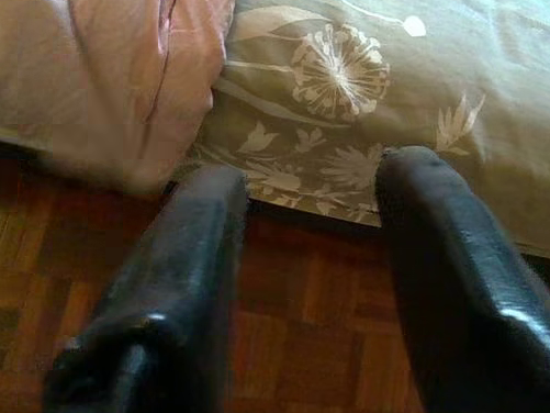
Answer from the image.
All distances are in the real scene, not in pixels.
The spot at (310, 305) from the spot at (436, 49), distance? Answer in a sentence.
Between the spot at (310, 305) and the spot at (436, 49), the distance is 53.9 cm.

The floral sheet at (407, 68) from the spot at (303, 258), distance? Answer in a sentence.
Between the floral sheet at (407, 68) and the spot at (303, 258), the distance is 49.1 cm.

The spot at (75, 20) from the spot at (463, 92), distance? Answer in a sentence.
Between the spot at (75, 20) and the spot at (463, 92), the distance is 35.7 cm.

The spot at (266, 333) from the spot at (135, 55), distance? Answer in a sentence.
Between the spot at (266, 333) and the spot at (135, 55), the distance is 57.9 cm.

